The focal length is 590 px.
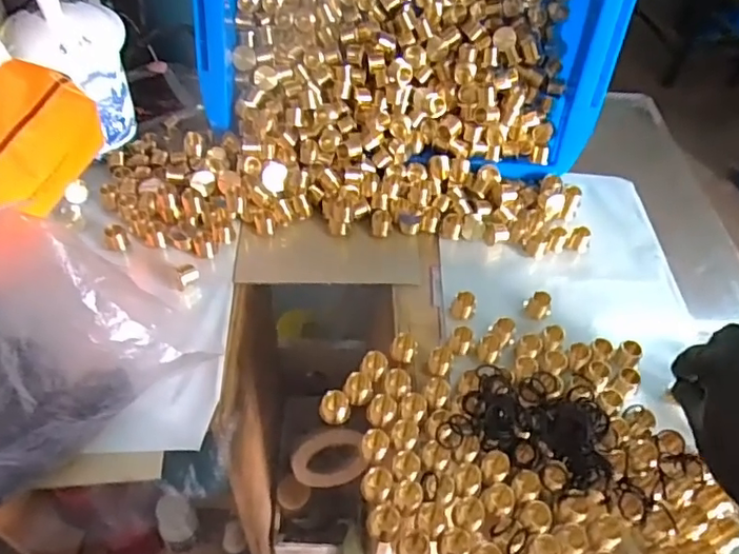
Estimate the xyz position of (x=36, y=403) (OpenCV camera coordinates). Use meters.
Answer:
(-0.171, 0.065, 0.303)

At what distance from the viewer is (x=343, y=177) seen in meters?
0.537

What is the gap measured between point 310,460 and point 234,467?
0.225 m

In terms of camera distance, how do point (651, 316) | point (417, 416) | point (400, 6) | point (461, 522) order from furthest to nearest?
point (400, 6)
point (651, 316)
point (417, 416)
point (461, 522)

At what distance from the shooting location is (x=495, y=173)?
558mm

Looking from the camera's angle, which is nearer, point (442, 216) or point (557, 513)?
point (557, 513)

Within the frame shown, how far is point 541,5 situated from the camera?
562 millimetres

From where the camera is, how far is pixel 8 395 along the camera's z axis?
11.71 inches

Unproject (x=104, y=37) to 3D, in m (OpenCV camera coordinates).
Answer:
(-0.224, -0.203, 0.500)

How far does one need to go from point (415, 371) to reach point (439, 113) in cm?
25.2

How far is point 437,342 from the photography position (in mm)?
474

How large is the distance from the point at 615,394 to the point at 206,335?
0.308 metres

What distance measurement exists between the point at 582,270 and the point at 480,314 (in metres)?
0.112

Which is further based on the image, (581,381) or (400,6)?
(400,6)

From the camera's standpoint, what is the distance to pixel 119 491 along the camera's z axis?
0.757 m

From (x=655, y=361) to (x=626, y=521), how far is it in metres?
0.145

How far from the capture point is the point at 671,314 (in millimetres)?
504

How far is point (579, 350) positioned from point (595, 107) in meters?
0.221

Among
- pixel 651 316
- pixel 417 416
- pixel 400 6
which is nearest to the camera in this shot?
pixel 417 416

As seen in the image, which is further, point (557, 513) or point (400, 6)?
point (400, 6)

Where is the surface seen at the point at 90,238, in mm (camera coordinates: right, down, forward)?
(-243, -33, 513)

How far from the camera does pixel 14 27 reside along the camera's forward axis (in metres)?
0.481

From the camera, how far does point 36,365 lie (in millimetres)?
294
